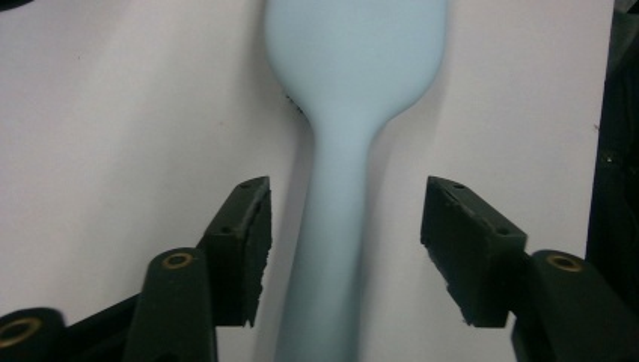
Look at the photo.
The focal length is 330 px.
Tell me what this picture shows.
A smooth, light-blue object with a wide head and a long handle lies on a pale surface between two black gripper fingers.

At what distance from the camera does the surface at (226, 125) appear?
6.0 inches, roughly.

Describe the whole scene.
A light-blue, long-handled item that looks like a hairbrush seen from the back lies on a plain whitish surface. Two black gripper fingers reach in from the lower left and lower right, on either side of its handle. Something dark is visible beyond the surface's edge on the right.

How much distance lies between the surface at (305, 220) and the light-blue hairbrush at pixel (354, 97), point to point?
My estimate is 2.0 inches.

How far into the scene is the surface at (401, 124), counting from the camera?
The depth is 6.2 inches.

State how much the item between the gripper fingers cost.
I can't tell its price from the photo.

